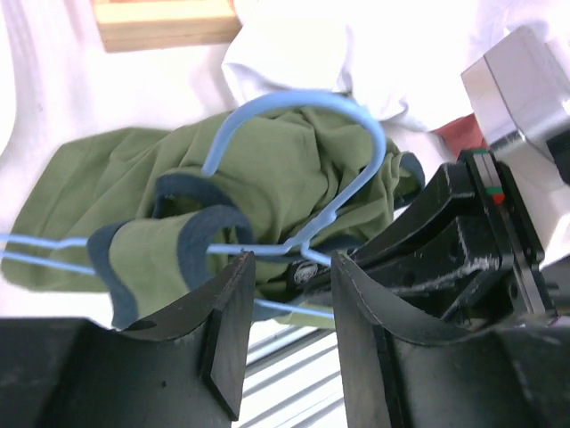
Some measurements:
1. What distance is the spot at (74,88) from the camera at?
Maybe 311 millimetres.
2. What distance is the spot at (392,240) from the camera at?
Maybe 186 millimetres.
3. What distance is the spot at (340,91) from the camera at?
Maybe 334 millimetres.
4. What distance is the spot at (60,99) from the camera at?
Maybe 306 millimetres.
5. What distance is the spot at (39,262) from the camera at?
Maybe 285 millimetres.
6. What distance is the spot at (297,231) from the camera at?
Maybe 317 millimetres.
